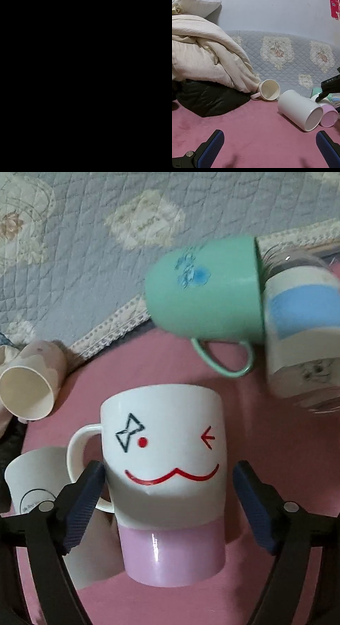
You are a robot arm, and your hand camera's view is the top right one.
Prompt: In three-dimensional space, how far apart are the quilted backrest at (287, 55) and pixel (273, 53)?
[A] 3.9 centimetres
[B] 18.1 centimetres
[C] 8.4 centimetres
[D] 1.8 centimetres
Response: C

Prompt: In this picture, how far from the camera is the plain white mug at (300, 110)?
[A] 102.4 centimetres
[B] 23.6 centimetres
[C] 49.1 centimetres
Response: B

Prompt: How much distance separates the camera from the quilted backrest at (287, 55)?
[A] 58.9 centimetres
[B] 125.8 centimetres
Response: A

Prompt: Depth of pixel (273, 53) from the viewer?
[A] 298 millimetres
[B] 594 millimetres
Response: B

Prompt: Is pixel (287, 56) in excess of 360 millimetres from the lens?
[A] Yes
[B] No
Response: A

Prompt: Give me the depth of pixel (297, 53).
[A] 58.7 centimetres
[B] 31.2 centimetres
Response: A

